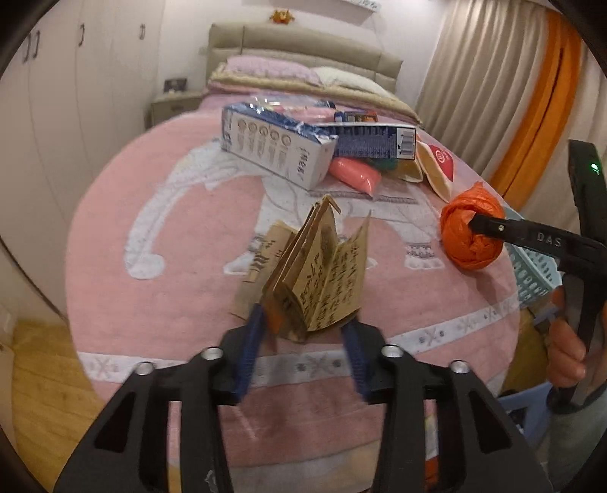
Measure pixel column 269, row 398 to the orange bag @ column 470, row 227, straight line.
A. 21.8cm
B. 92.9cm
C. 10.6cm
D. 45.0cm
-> A
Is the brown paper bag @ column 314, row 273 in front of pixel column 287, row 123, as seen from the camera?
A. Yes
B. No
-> A
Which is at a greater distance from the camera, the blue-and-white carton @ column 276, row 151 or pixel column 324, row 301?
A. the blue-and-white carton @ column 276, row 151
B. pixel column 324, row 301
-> A
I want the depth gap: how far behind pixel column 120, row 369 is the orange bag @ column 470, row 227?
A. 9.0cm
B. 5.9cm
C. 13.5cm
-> A
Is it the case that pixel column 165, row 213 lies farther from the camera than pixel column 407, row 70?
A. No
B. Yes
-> A
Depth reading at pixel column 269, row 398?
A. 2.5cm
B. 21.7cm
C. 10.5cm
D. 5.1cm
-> C
